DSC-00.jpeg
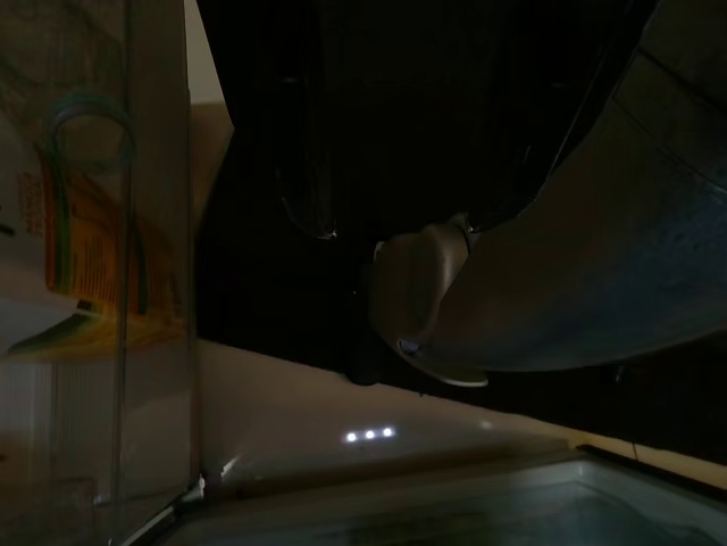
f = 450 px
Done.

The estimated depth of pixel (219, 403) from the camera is 61 cm.
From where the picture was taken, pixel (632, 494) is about 48 cm away.
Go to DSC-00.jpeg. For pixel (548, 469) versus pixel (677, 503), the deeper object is pixel (548, 469).
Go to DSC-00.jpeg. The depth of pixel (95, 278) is 19 cm.
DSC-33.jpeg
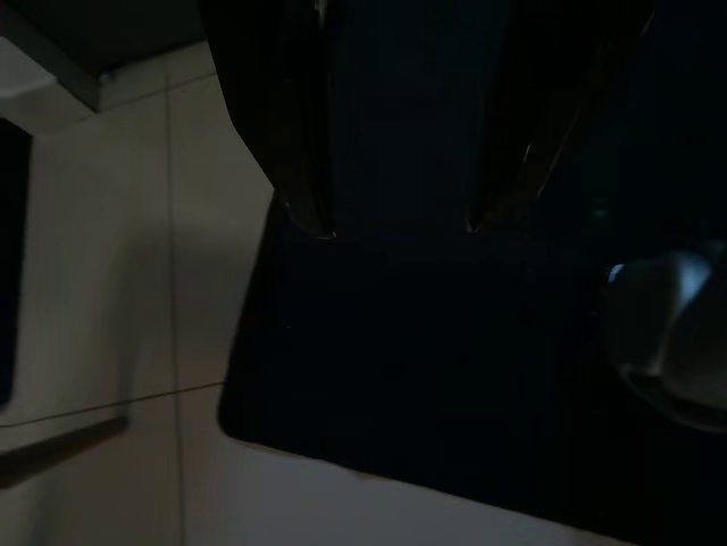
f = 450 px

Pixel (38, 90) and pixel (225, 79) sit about 106 cm from each other.
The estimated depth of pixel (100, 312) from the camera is 80 cm.
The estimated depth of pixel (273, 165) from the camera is 8 cm.
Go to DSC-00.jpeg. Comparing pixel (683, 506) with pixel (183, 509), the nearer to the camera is pixel (683, 506).
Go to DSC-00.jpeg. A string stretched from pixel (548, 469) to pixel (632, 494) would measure 10 cm.
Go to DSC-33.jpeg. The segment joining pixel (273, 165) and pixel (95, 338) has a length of 84 cm.
